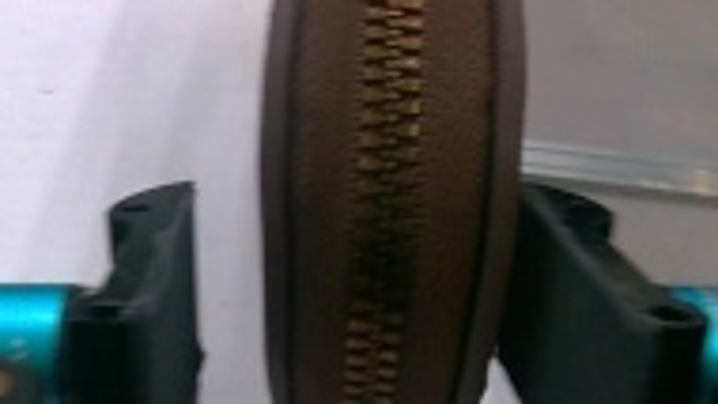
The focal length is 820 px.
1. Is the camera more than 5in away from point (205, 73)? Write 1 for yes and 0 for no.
1
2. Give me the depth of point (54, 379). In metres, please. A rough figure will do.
About 0.08m.
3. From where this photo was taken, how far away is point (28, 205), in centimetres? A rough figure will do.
I'd estimate 26cm.
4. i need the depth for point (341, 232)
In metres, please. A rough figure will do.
Maybe 0.09m.
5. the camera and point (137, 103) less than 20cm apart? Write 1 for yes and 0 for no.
0
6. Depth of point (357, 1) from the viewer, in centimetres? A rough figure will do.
9cm from the camera.
